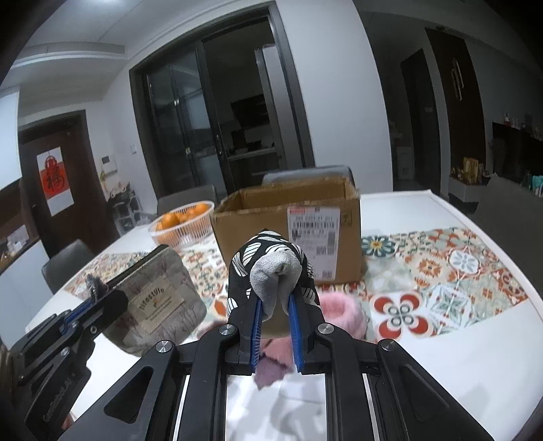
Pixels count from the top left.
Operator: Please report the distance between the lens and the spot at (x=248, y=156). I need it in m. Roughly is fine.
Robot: around 3.4 m
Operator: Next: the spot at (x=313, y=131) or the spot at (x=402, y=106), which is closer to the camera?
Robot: the spot at (x=313, y=131)
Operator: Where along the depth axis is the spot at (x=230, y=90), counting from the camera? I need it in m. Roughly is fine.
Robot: around 3.0 m
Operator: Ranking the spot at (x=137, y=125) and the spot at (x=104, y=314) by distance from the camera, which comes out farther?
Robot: the spot at (x=137, y=125)
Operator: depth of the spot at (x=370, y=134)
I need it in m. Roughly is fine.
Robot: around 1.3 m
